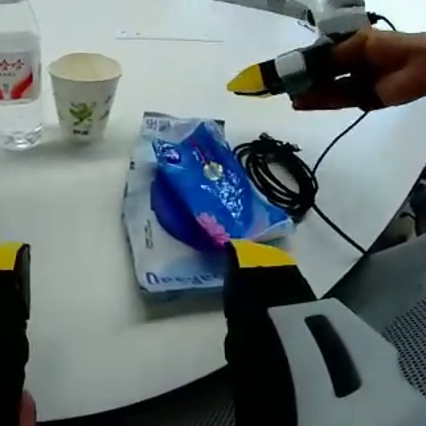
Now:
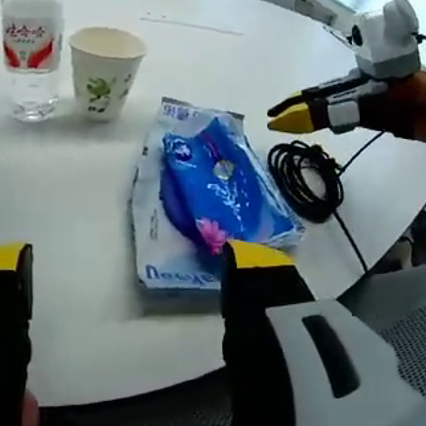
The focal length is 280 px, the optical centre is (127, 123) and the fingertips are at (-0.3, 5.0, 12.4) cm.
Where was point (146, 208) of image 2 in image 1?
[139, 220]
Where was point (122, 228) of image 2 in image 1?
[118, 241]
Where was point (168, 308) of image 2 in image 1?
[171, 311]
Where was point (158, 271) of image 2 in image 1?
[157, 277]
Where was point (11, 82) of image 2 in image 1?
out of view
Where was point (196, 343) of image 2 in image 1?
[199, 344]
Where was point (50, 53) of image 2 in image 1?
[32, 83]
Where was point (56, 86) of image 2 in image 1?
[40, 114]
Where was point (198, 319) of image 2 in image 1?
[200, 318]
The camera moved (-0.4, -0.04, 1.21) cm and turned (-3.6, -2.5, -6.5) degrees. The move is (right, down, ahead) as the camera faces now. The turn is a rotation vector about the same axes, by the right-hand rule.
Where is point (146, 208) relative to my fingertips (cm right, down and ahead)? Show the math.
In image 1: (139, 220)
Lens distortion: small
With the camera's turn undone = (139, 220) rotated by (3.6, 2.5, 6.5) degrees = (141, 202)
Shift in y = 202 - 208 = -6 px, too small to triangulate
Estimated depth ≈ 20.8 cm
Right of the camera ≈ 1.4 cm
Down from the camera ≈ 6.5 cm
Offset = (right, down, depth) - fingertips = (1.4, 6.5, 20.8) - (-0.3, 5.0, 12.4) = (1.7, 1.5, 8.4) cm
Between the fingers? no
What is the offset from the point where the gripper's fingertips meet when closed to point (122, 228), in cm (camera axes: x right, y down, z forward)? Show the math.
In image 1: (118, 241)
Lens distortion: small
With the camera's turn undone = (118, 241) rotated by (3.6, 2.5, 6.5) degrees = (118, 220)
Shift in y = 220 - 228 = -8 px, too small to triangulate
Estimated depth ≈ 20.2 cm
Right of the camera ≈ -0.4 cm
Down from the camera ≈ 7.9 cm
Offset = (right, down, depth) - fingertips = (-0.4, 7.9, 20.2) - (-0.3, 5.0, 12.4) = (-0.1, 2.9, 7.8) cm
Between the fingers? no
